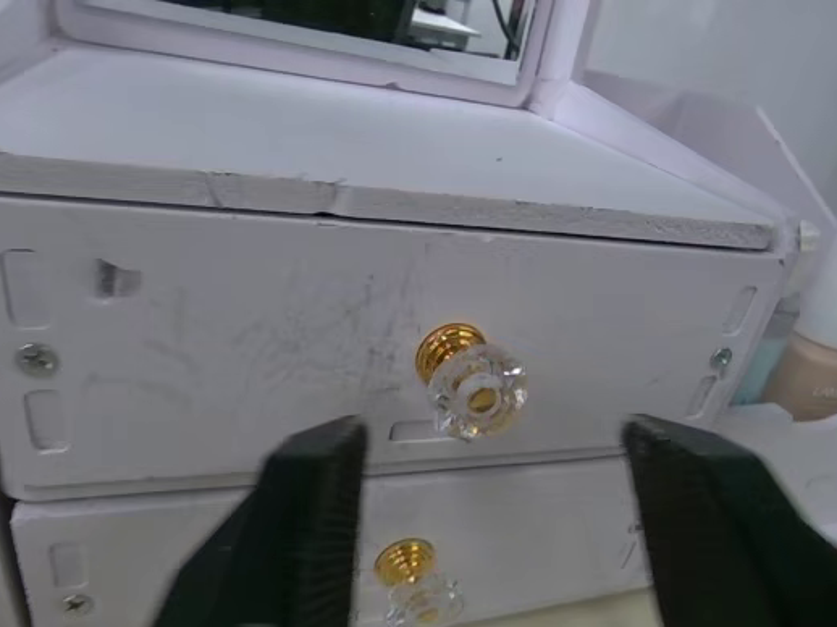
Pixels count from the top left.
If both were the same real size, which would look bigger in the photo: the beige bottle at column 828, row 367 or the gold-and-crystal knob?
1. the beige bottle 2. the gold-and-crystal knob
2. the gold-and-crystal knob
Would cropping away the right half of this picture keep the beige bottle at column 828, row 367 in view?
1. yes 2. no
2. no
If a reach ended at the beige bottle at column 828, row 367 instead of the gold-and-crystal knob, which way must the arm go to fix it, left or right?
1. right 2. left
2. left
